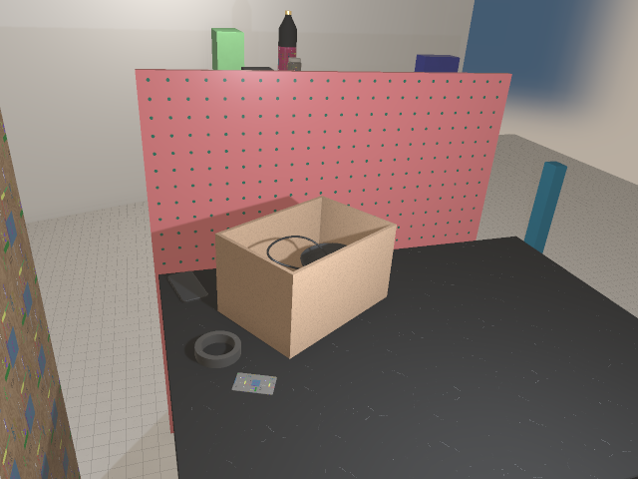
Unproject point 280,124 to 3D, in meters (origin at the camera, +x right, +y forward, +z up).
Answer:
(-0.120, 1.597, 0.361)

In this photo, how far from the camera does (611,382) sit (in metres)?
1.142

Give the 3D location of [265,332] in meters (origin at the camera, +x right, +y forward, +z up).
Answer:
(-0.124, 1.184, -0.217)

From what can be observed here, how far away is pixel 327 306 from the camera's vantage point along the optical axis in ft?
3.922

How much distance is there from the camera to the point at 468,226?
2.024 metres

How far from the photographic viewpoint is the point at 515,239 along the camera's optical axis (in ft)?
5.876

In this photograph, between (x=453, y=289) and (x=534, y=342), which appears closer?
(x=534, y=342)

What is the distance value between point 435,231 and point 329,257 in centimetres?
95.6

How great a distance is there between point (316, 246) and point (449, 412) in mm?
562

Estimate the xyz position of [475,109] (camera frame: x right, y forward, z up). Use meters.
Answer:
(0.551, 1.797, 0.460)

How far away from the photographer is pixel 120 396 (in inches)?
85.44

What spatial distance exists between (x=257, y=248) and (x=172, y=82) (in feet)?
1.800

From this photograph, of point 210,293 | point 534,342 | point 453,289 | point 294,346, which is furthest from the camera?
point 453,289

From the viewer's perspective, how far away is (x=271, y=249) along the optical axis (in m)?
1.364

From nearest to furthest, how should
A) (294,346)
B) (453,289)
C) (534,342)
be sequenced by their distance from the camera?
(294,346) < (534,342) < (453,289)

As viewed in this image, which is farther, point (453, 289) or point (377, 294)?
point (453, 289)

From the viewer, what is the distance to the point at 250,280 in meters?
1.163

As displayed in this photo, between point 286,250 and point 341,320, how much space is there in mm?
268

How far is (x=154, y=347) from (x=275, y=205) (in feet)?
3.890

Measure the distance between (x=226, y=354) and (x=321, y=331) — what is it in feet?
0.763

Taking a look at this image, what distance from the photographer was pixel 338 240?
145.9 cm

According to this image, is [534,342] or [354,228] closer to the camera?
[534,342]

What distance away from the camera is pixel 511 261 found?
1.639 metres
